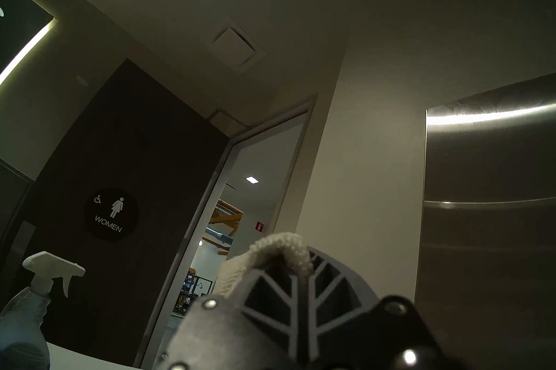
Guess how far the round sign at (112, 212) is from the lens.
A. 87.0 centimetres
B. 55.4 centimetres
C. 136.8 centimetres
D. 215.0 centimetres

C

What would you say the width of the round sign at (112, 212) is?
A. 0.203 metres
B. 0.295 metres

B

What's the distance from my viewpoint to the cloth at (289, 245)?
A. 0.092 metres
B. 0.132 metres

A

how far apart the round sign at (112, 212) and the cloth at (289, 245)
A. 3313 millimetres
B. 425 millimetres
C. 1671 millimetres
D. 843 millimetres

C

